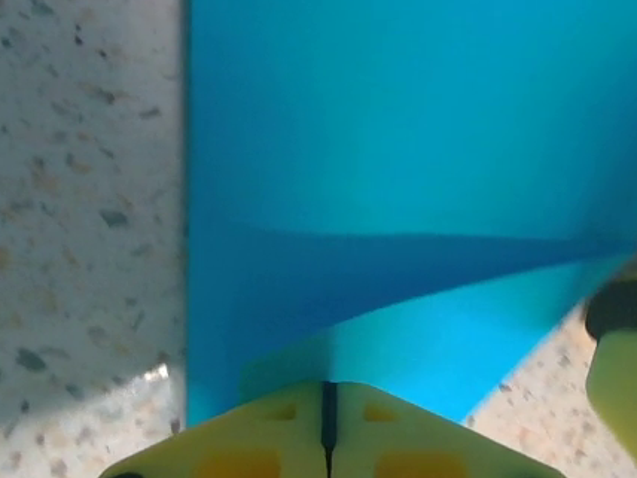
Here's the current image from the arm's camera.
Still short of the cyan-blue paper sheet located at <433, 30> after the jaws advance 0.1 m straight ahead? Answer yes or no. No.
